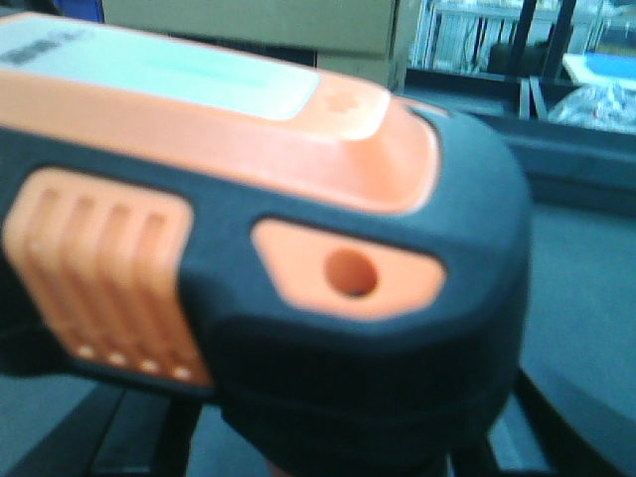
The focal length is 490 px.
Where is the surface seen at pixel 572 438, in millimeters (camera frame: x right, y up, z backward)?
(35, -29, -67)

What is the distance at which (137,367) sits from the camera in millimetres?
63

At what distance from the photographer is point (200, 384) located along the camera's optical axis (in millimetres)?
61

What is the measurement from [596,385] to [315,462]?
0.395 metres

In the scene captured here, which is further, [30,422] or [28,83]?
[30,422]

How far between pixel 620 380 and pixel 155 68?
0.440 meters

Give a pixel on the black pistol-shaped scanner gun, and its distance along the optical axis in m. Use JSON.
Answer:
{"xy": [299, 249], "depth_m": 0.054}

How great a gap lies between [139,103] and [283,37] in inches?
27.13

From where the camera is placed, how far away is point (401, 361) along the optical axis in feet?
0.166

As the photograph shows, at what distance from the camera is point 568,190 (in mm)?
658

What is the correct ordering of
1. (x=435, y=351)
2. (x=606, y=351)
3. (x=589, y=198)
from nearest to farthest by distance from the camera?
(x=435, y=351) → (x=606, y=351) → (x=589, y=198)

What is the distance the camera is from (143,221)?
54 millimetres

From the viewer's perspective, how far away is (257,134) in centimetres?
6.0

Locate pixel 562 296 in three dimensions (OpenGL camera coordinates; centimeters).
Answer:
(24.0, -7.1, -48.3)

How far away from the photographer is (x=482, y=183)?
6.1cm

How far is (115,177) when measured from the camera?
0.182 feet

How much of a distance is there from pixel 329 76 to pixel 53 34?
0.142 feet

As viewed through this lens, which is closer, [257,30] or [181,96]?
[181,96]
